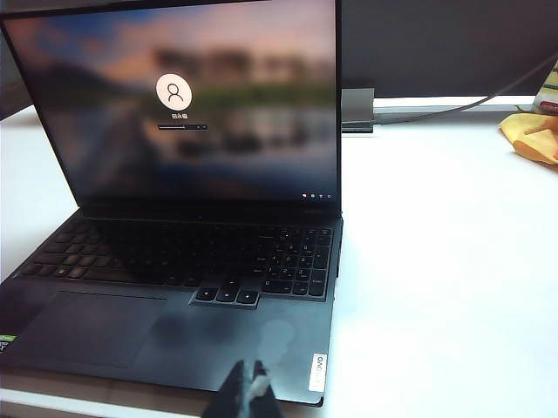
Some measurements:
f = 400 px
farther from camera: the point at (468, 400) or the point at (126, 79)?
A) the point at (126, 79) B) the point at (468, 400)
A)
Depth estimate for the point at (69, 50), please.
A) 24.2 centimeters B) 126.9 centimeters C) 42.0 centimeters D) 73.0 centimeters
C)
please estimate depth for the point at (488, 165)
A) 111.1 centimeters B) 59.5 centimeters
B)
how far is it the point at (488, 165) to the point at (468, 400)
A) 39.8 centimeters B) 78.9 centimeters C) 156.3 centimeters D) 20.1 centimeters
A)
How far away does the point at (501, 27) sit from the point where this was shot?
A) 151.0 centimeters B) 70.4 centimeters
B)
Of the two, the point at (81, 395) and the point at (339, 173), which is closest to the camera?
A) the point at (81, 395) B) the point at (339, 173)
A)
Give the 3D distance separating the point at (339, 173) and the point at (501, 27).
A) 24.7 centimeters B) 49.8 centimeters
B)
